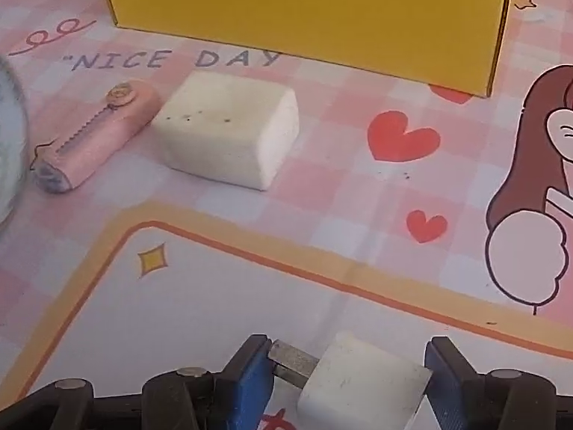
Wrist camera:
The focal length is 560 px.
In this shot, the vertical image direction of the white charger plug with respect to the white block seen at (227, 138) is down.
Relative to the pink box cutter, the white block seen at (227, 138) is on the right in the image.
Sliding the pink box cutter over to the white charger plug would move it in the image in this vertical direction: down.
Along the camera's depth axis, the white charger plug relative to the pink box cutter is closer.
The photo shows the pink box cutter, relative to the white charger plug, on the left.
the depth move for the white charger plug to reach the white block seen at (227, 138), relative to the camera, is farther
